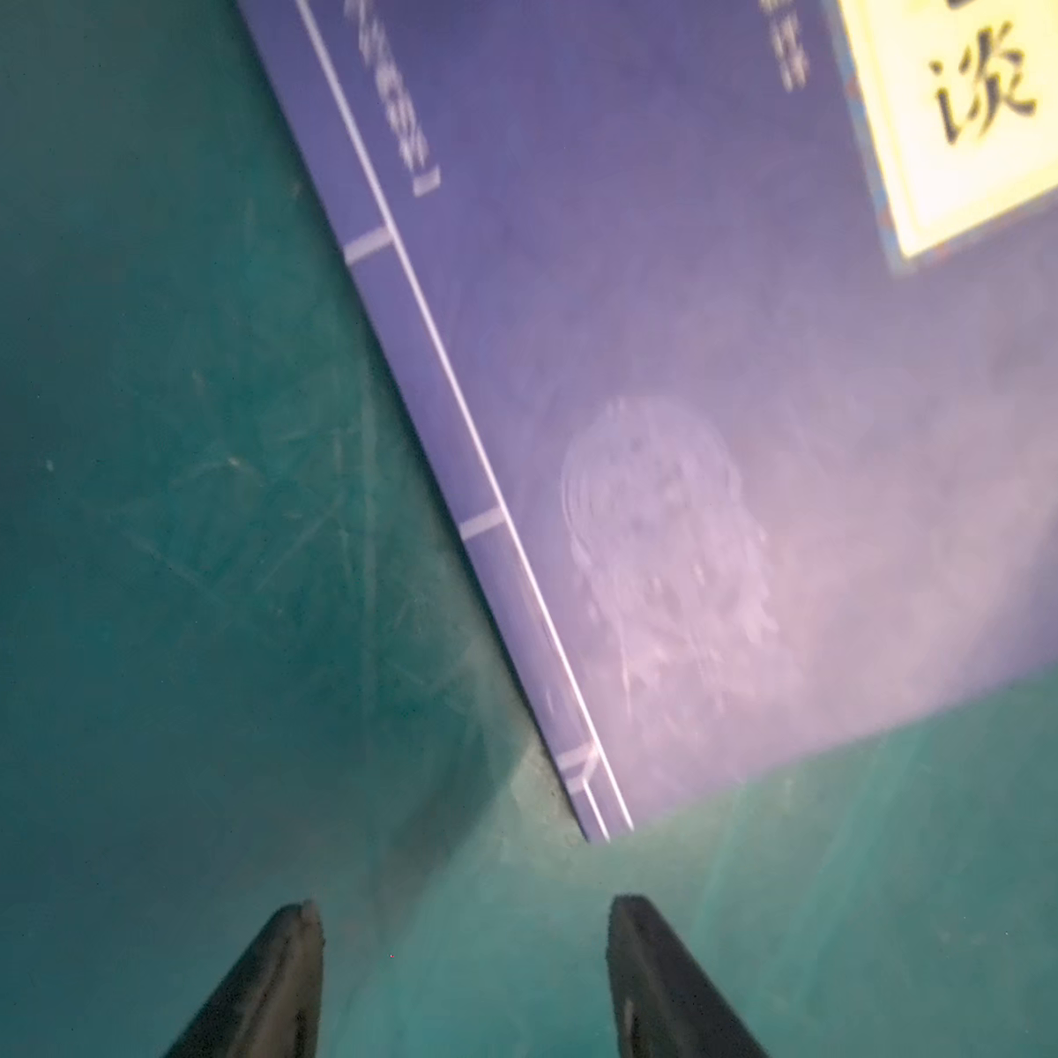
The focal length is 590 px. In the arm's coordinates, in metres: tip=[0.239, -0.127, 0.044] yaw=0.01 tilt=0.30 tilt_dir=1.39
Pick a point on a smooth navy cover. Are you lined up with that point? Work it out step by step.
Smooth navy cover: pixel (823, 479)
Going straight down, the gripper lands at: (463, 761)
Gap right in the image ~ 0.068 m
Gap up in the image ~ 0.057 m
Image right, in the arm's axes = (cos(yaw), sin(yaw)) = (cos(0.01), sin(0.01)) = (1.000, 0.010)
Image up, in the arm's axes = (-sin(yaw), cos(yaw)) = (-0.010, 1.000)
Move = gap right * image right + gap up * image up = 0.068 * (1.000, 0.010) + 0.057 * (-0.010, 1.000) = (0.067, 0.058) m
Target = tip + move = (0.239, -0.127) + (0.067, 0.058) = (0.306, -0.069) m
Distance to move = sqrt(0.067**2 + 0.058**2) = 0.089 m
Lined up (within 0.02 m)? 0.089 >= 0.02, so no
